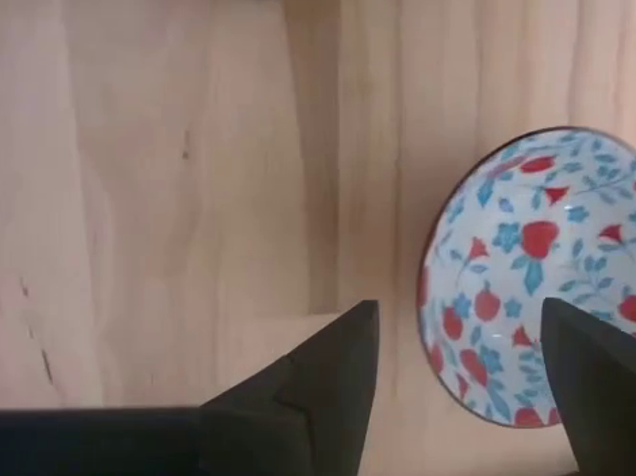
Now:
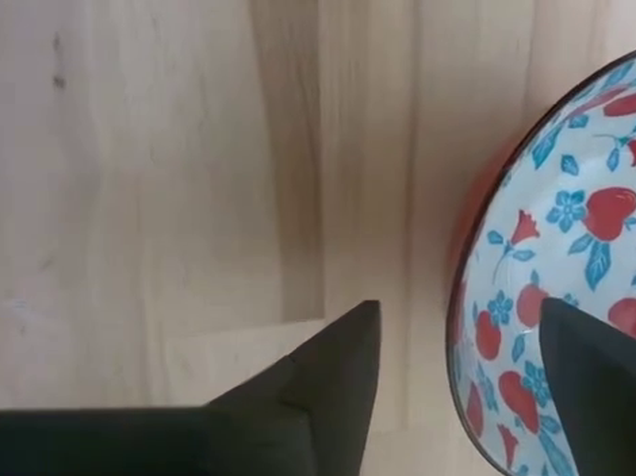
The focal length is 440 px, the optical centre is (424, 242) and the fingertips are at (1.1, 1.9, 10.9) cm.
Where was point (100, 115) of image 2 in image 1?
[206, 174]
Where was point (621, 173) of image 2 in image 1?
[543, 211]
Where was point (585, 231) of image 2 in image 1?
[522, 252]
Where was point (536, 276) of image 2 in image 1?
[488, 284]
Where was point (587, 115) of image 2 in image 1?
[511, 172]
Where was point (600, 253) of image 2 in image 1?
[534, 268]
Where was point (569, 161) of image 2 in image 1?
[504, 203]
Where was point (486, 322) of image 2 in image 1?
[451, 315]
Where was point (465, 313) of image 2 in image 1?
[435, 303]
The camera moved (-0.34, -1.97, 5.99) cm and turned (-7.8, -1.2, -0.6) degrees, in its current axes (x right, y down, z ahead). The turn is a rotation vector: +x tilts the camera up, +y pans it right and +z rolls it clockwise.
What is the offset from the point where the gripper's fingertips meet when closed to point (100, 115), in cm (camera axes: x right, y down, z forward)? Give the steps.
Match in image 1: (206, 174)
Lens distortion: small
With the camera's turn undone = (206, 174) rotated by (7.8, 1.2, 0.6) degrees = (212, 110)
Parallax in x = 212 - 100 = 112 px
Pixels from centre = 212 - 424 = -212 px
Depth = (focal length × move right - pixels from centre × move ahead) / parallax = (440 × (-0.34) - (-212) × 5.99) / 112 = (-149.6 - (-1269.88)) / 112 = 1120.28 / 112 = 10.0 cm
Right of the camera = (x - centre x) × depth / focal length = (100 - 424) × 10.0 / 440 = -7.4 cm
Down from the camera = (y - centre y) × depth / focal length = (115 - 242) × 10.0 / 440 = -2.9 cm
Offset = (right, down, depth) - fingertips = (-7.4, -2.9, 10.0) - (1.1, 1.9, 10.9) = (-8.5, -4.8, -0.9) cm
Between the fingers? no
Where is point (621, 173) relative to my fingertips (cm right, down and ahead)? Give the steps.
Match in image 1: (543, 211)
Lens distortion: small
With the camera's turn undone = (543, 211) rotated by (7.8, 1.2, 0.6) degrees = (556, 151)
Parallax in x = 556 - 621 = -65 px
Pixels from centre = 556 - 424 = 132 px
Depth = (focal length × move right - pixels from centre × move ahead) / parallax = (440 × (-0.34) - 132 × 5.99) / (-65) = (-149.6 - 790.68) / (-65) = -940.28 / (-65) = 14.5 cm
Right of the camera = (x - centre x) × depth / focal length = (621 - 424) × 14.5 / 440 = 6.5 cm
Down from the camera = (y - centre y) × depth / focal length = (173 - 242) × 14.5 / 440 = -2.3 cm
Offset = (right, down, depth) - fingertips = (6.5, -2.3, 14.5) - (1.1, 1.9, 10.9) = (5.4, -4.2, 3.6) cm
Between the fingers? no
